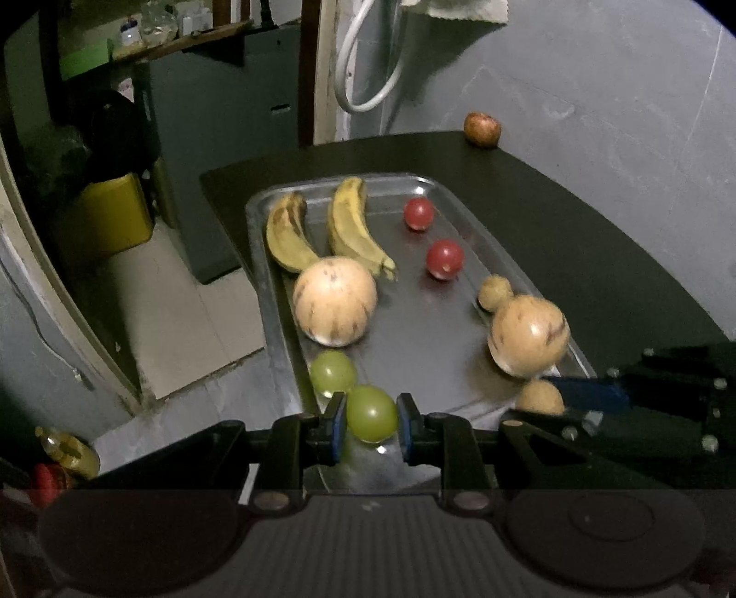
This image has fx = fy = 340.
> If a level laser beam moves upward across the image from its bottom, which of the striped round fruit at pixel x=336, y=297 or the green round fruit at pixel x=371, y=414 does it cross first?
the green round fruit
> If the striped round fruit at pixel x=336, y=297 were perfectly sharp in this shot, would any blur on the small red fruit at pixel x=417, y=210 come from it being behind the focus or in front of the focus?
behind the focus
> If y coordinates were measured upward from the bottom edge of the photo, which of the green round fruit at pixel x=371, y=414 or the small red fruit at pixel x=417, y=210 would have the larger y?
the small red fruit
